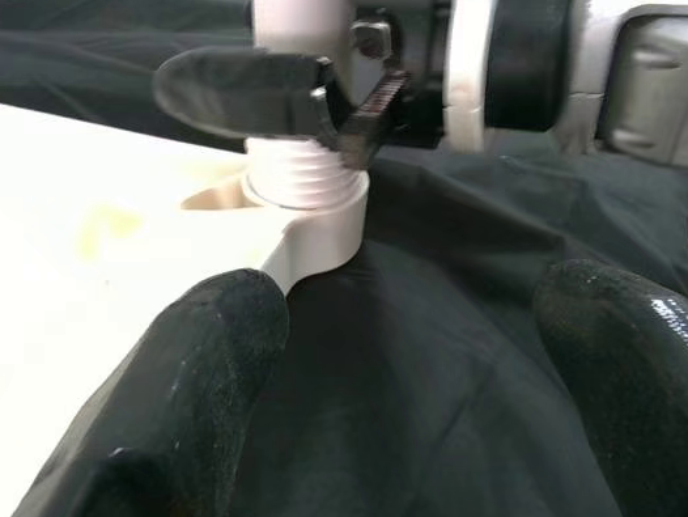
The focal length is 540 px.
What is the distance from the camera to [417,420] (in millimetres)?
193

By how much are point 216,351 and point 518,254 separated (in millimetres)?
214

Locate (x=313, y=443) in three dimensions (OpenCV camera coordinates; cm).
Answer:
(-1.0, 6.3, 18.2)

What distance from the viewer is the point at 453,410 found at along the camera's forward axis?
0.648ft

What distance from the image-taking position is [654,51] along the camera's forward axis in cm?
13.4

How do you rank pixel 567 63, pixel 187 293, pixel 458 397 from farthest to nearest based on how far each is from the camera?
1. pixel 458 397
2. pixel 567 63
3. pixel 187 293

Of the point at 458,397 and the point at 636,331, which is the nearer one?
the point at 636,331

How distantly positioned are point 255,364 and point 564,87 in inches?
4.66

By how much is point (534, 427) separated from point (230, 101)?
5.99 inches

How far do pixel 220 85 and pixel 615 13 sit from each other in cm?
11.1

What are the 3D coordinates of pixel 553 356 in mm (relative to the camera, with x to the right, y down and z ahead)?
(38, 18, 95)

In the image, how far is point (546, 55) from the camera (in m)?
0.142

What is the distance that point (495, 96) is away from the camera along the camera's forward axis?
0.153m

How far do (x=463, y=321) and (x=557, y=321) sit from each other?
0.141m

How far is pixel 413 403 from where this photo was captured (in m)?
0.199

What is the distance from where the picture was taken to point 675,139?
0.466ft

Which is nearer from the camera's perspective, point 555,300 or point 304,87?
point 555,300

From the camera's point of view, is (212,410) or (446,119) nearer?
(212,410)

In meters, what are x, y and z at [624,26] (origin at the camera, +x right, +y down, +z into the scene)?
(0.074, -0.061, 0.137)

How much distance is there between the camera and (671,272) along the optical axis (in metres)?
0.251

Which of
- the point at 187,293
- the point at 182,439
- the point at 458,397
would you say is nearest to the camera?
the point at 182,439

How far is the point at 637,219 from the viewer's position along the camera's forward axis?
28.2cm

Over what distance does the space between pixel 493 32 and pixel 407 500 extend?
143mm
